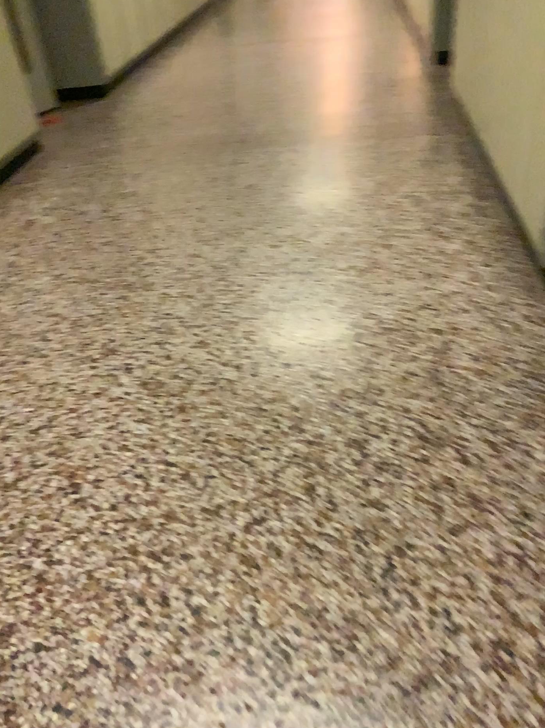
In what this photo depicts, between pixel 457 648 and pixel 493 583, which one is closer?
pixel 457 648

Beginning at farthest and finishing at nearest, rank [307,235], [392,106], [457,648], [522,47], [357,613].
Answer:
[392,106] > [307,235] > [522,47] > [357,613] > [457,648]

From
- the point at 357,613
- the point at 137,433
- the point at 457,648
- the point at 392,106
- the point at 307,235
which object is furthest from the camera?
the point at 392,106

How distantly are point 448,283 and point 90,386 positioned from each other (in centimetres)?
133

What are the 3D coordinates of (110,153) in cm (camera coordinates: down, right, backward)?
(-135, -104, -399)

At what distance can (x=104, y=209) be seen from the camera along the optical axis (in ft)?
10.6

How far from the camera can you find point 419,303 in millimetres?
2230

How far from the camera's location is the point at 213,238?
282cm

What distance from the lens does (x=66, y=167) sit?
383cm

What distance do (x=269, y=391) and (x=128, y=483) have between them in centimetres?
50

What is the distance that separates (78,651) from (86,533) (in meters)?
0.31

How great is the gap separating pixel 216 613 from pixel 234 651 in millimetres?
96

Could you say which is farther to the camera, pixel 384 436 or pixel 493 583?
pixel 384 436

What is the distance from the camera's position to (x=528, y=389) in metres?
1.80

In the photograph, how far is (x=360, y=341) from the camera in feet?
6.82

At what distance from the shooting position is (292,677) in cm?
121

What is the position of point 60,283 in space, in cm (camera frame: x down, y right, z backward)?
(-34, -89, -262)

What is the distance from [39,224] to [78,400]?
1.57 m

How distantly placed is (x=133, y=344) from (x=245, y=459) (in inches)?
28.2

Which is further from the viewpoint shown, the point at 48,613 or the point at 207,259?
the point at 207,259

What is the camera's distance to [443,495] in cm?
153

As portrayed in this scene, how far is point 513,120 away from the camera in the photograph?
2414 mm

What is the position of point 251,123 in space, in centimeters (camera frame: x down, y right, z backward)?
(-165, -14, -428)
